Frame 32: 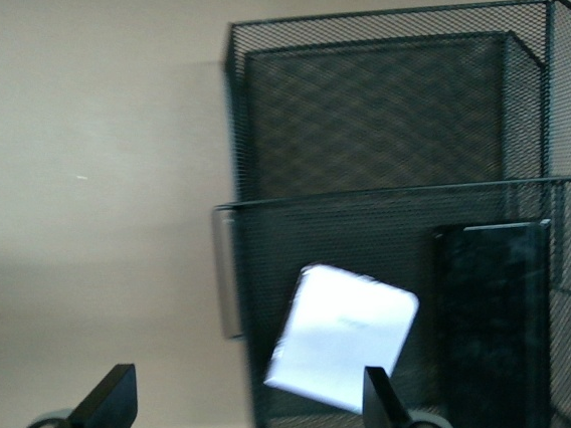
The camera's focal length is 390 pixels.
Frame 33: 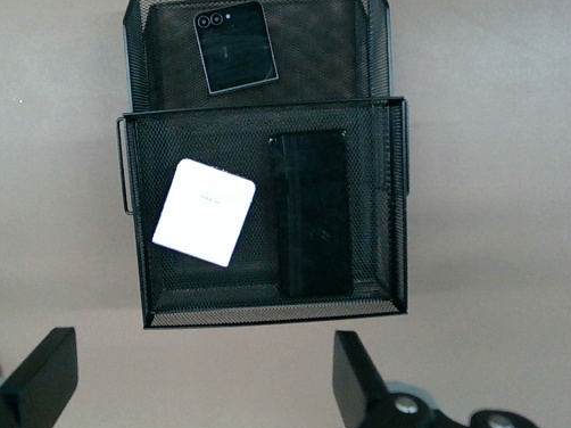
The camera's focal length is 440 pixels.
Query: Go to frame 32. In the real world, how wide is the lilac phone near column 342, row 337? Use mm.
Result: Just about 75 mm.
